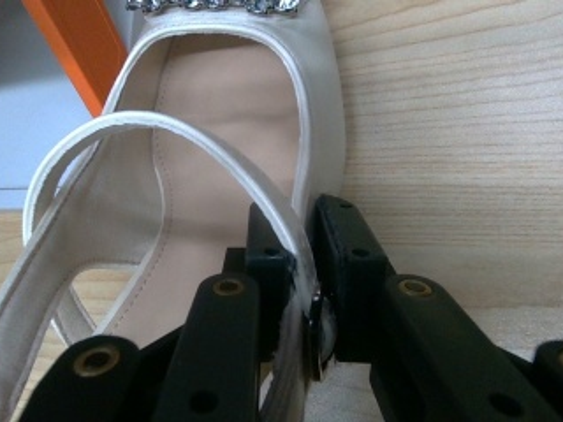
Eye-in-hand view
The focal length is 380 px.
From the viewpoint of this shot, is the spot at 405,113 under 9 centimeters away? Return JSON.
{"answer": false}
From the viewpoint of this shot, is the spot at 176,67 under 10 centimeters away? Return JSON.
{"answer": false}
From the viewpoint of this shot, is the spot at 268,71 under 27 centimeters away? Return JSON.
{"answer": true}
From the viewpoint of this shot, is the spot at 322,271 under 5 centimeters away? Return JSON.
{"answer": false}
